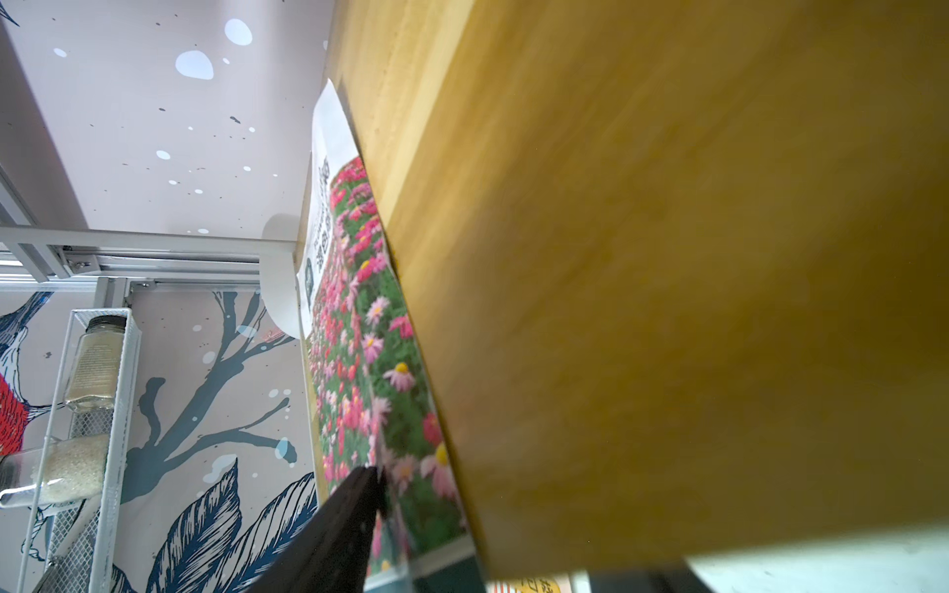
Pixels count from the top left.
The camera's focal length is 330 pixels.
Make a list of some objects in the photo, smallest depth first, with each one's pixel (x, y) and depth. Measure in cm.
white wire basket: [87, 566]; 35.6 cm
glass jar: [93, 384]; 39.1 cm

